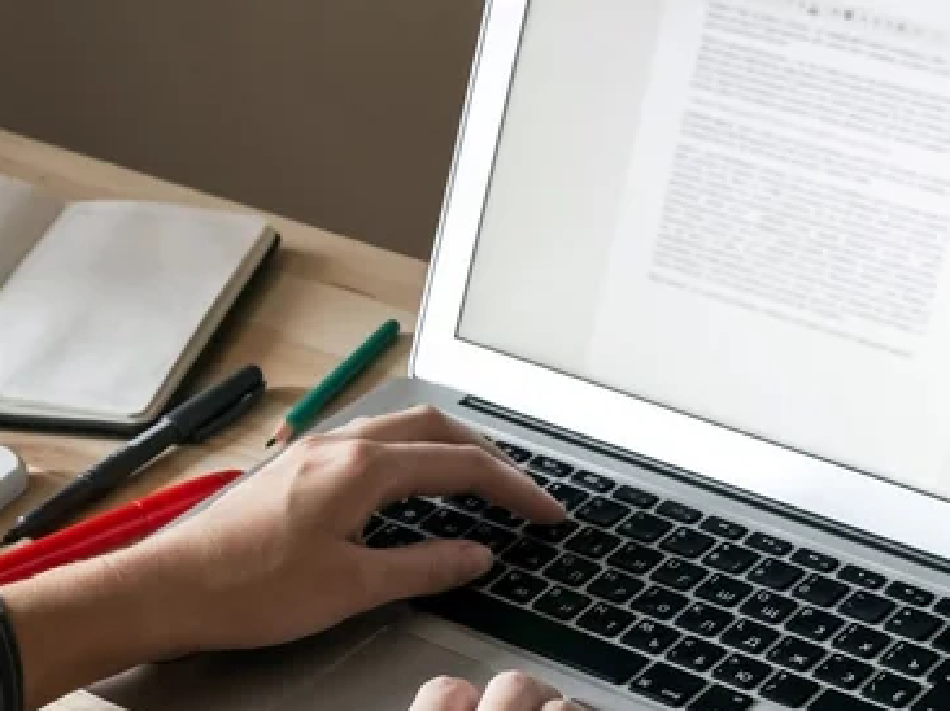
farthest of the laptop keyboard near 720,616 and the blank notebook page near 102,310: The blank notebook page.
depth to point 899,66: 1.21 m.
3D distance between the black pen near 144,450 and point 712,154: 0.25 m.
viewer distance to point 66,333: 1.36 m.
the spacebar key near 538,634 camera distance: 1.18 m.
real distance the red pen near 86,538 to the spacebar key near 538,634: 0.18 m.
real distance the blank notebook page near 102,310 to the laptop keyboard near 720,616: 0.34 m.
